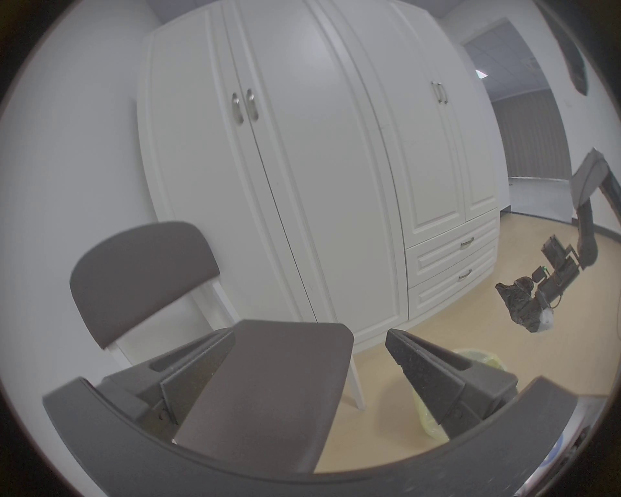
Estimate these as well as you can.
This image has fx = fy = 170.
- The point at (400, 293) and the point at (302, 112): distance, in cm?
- 75.1 cm
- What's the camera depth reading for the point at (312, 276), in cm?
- 55.9 cm
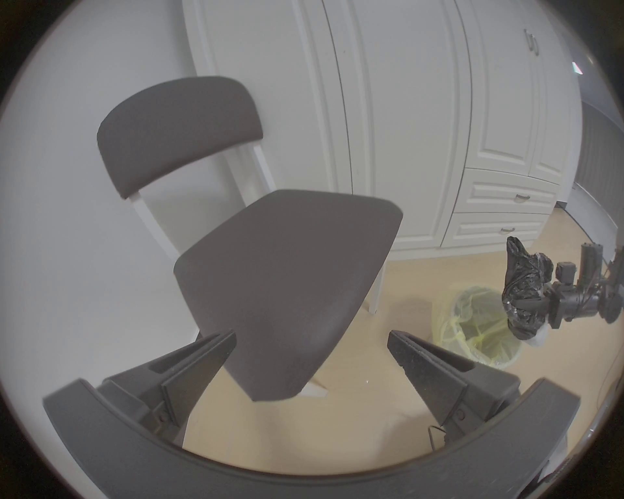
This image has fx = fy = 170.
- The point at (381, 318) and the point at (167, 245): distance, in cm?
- 68.8 cm
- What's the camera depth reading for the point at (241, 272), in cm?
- 24.4 cm
